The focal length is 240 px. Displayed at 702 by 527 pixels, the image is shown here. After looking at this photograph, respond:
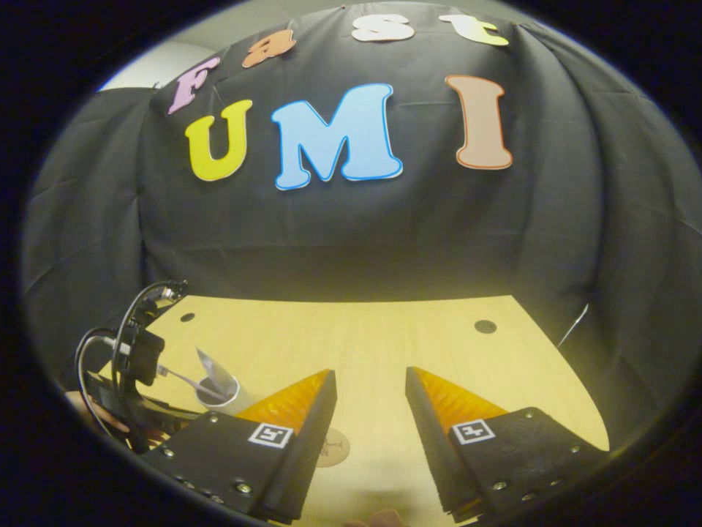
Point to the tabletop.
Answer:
(376,337)

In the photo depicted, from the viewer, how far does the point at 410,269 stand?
578mm

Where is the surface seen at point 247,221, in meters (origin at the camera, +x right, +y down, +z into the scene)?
(-0.312, -0.144, 0.646)

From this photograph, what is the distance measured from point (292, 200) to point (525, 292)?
27.33 inches

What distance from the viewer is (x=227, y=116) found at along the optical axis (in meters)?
0.537

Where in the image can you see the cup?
(219,391)

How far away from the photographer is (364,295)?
638 millimetres

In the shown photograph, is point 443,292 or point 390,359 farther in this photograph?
point 443,292

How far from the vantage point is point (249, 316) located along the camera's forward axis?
1.874 feet

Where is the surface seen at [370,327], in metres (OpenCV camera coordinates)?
(0.041, 0.160, 0.498)

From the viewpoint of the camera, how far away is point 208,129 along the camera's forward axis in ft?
1.847

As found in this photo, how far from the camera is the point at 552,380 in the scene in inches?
9.24

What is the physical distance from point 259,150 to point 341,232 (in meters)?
0.374

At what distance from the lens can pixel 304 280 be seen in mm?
669

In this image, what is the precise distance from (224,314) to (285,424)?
0.606 m

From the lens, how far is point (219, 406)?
0.663 feet

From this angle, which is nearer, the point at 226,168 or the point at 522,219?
the point at 522,219

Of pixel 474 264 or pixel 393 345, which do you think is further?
pixel 474 264

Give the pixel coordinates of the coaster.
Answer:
[333,449]

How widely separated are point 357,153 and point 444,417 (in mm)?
565
